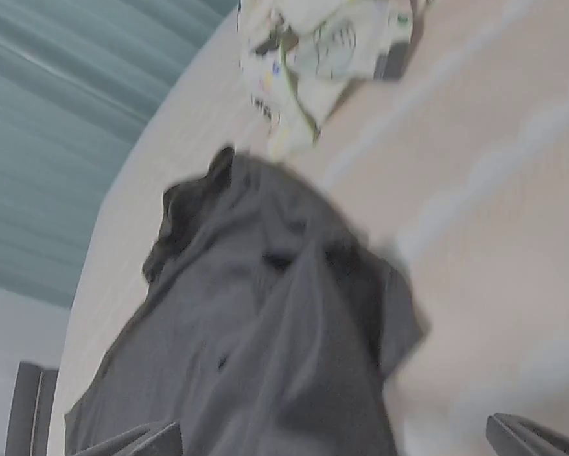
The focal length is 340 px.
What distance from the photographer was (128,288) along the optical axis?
1.511ft

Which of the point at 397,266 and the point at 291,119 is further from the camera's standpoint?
the point at 291,119

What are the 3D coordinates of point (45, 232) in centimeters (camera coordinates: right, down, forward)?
(-148.9, 0.4, 187.3)

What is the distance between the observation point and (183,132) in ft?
1.934

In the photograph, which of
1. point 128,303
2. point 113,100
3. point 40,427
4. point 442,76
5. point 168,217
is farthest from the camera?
point 40,427

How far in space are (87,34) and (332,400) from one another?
1.679 meters

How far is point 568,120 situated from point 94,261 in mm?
1022

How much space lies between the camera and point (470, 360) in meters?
0.100

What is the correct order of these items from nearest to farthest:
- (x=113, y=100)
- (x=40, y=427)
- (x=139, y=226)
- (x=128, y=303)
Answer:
(x=128, y=303) → (x=139, y=226) → (x=113, y=100) → (x=40, y=427)

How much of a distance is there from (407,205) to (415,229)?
1.4 cm

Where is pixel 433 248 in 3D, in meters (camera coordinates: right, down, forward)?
(0.062, 0.008, 0.130)

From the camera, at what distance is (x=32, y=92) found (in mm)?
1331

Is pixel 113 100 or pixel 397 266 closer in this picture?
pixel 397 266

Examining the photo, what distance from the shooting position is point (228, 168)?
30.6 centimetres

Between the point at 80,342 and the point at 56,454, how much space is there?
26.7 centimetres

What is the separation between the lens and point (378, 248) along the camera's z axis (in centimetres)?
15.3

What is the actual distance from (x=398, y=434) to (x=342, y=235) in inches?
3.43

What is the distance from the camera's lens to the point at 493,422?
75 mm

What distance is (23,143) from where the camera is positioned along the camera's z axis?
4.843 feet

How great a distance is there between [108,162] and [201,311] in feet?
5.635

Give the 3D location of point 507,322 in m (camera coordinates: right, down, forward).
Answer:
(0.075, 0.031, 0.095)

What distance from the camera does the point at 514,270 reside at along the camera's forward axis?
101 millimetres

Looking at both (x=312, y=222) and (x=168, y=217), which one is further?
(x=168, y=217)
